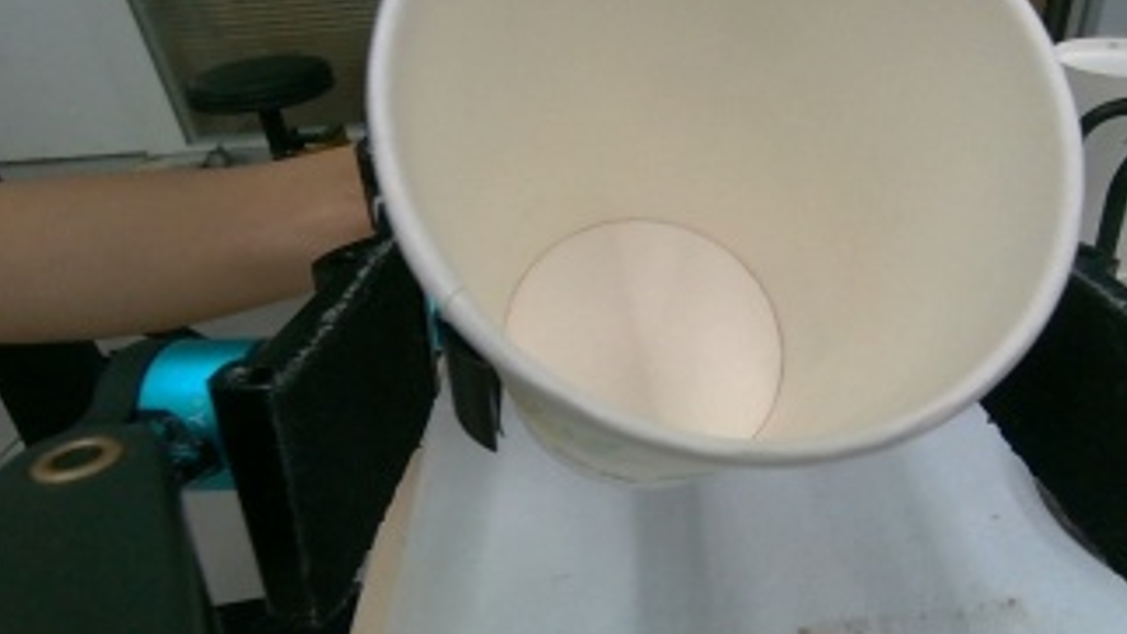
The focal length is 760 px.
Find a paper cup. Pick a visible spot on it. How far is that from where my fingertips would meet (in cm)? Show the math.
Where the fingertips would meet: at (704, 362), depth ~ 11.2 cm
Paper cup: at (722, 117), depth ~ 11.8 cm
Ahead = object depth - fingertip depth = 11.8 - 11.2 = 0.6 cm
Right of the fingertips ~ 0.3 cm
Down from the fingertips ~ -3.8 cm
Distance = sqrt(ahead**2 + right**2 + down**2) = sqrt(0.6**2 + 0.3**2 + (-3.8)**2) = 3.9 cm
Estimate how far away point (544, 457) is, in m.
0.323
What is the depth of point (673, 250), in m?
0.141
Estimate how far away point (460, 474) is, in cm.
31.9
